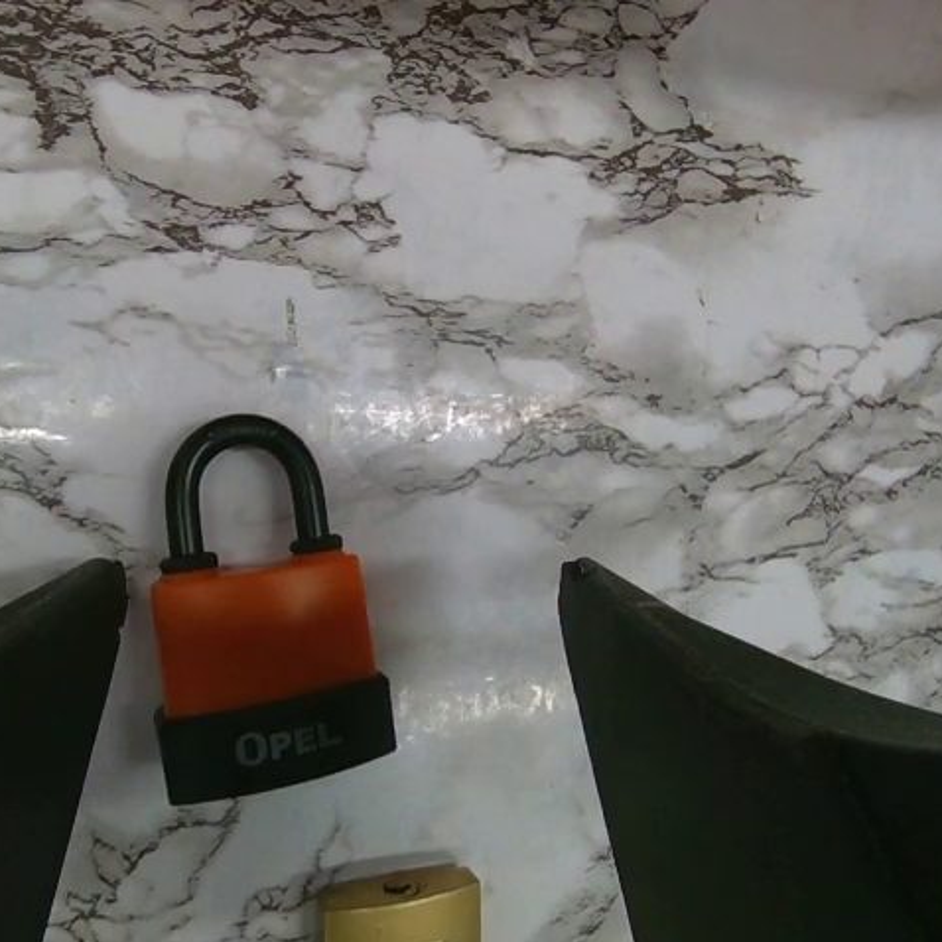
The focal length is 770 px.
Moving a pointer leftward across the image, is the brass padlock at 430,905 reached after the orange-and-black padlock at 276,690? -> No.
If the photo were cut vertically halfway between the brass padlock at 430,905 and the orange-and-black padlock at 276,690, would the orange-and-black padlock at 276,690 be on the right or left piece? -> Left.
